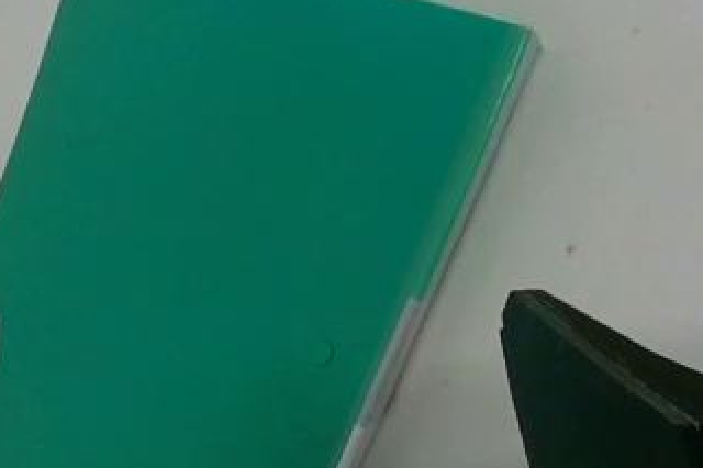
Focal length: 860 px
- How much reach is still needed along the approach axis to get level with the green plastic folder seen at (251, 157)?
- approximately 12.2 centimetres
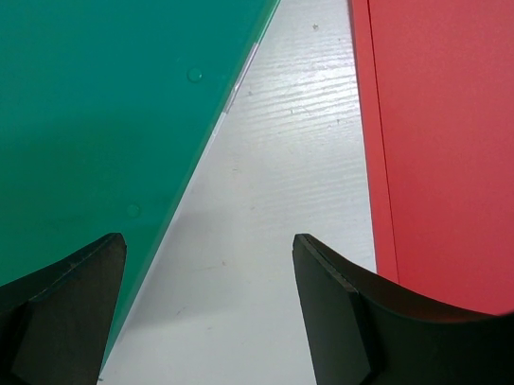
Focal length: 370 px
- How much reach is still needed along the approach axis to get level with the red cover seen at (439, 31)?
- approximately 13.4 centimetres
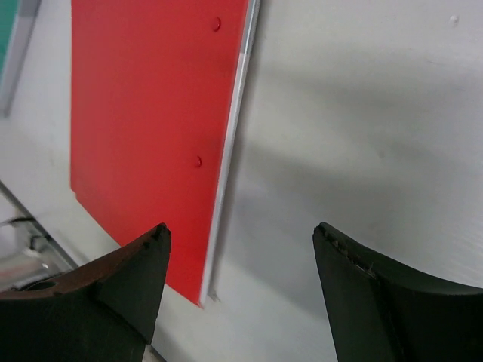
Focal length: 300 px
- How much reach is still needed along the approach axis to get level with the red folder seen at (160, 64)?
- approximately 13.8 centimetres
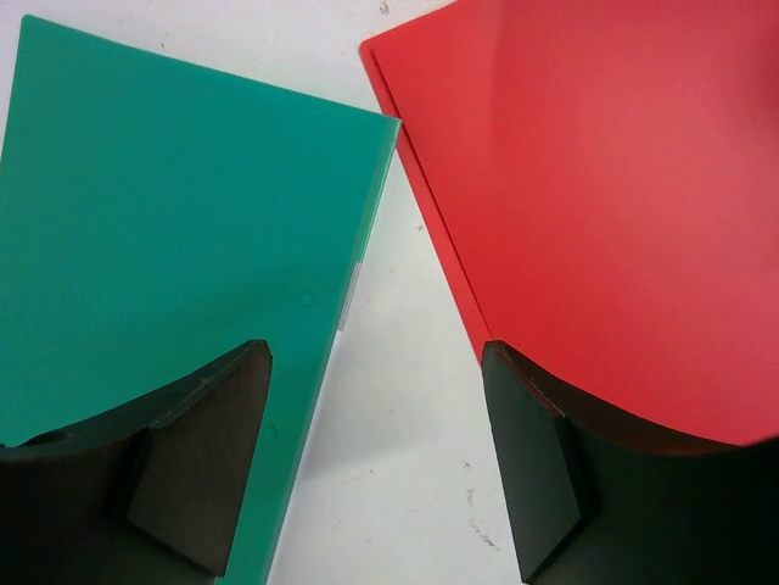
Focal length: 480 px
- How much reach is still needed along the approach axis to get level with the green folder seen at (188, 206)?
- approximately 14.1 centimetres
